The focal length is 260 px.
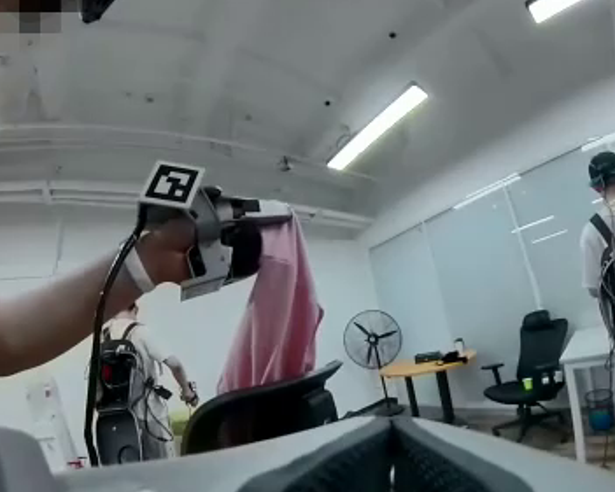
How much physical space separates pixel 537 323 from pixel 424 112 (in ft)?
9.815

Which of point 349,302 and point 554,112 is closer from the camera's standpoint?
point 554,112

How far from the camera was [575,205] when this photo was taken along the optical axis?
1.631m

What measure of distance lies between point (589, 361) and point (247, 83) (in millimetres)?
3938

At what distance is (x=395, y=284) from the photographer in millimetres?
3617

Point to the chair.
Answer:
[256, 414]

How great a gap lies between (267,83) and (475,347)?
3.818 m

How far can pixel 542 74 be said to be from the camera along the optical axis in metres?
1.923

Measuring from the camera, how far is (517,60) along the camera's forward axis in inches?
85.36

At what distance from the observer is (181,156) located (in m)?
3.538

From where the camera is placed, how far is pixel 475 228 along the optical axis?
101.52 inches

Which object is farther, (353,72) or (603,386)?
(353,72)

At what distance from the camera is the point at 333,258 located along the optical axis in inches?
161.56

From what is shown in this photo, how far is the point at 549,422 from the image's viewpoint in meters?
1.345

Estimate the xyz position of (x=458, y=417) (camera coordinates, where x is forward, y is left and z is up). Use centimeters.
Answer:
(226.5, -160.9, -196.1)

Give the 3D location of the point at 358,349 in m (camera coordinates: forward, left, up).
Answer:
(3.525, -0.669, -1.461)

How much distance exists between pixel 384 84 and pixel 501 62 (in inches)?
56.12

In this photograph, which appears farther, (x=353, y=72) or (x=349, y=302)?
(x=349, y=302)
